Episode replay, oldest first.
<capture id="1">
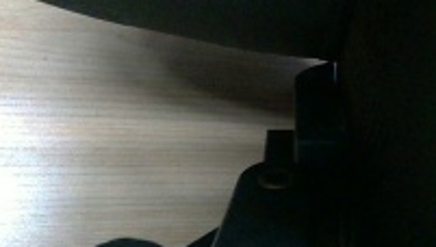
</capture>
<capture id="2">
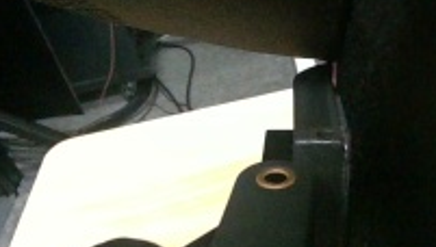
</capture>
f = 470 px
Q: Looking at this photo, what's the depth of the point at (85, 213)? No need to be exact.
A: 45 cm
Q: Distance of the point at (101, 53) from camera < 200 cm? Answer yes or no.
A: Yes
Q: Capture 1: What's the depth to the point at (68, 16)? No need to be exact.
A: 22 cm
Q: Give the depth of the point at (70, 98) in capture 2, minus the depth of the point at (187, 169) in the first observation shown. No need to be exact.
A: 127 cm
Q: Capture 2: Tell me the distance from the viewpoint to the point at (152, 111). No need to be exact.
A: 162 cm
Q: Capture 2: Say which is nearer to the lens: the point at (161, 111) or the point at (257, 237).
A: The point at (257, 237)
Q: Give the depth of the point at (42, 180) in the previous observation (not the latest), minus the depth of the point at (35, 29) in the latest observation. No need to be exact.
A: -111 cm
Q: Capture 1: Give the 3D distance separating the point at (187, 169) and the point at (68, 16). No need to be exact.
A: 9 cm
